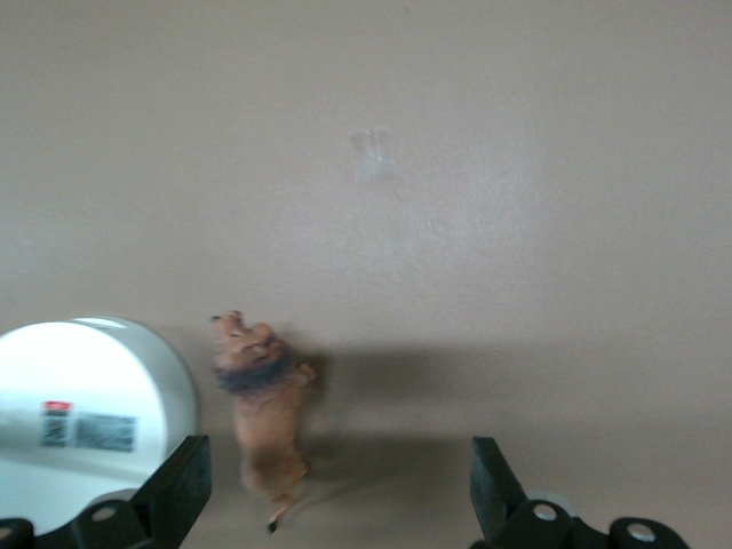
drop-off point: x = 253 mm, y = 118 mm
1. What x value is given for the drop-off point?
253 mm
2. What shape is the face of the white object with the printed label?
Its face is round.
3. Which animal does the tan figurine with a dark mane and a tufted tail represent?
Lion
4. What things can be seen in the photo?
toy animal, white round object, clear tape, gripper fingers
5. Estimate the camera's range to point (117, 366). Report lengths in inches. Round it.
9
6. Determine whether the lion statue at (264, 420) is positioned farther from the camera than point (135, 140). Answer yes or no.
No.
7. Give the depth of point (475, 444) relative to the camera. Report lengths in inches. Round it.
6
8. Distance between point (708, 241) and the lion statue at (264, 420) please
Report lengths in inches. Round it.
10
